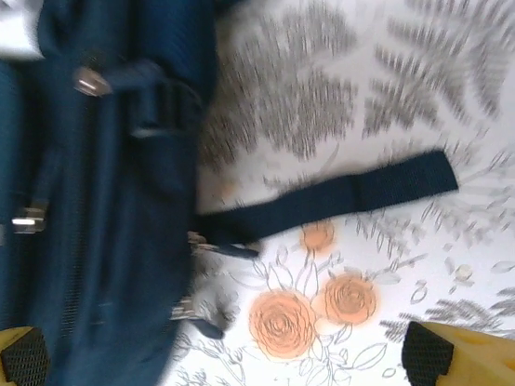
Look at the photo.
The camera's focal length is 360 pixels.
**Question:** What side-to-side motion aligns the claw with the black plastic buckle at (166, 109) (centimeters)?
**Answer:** 2.6 cm left, approximately.

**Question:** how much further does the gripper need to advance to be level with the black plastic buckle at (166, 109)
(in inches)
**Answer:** It's 4.3 in.

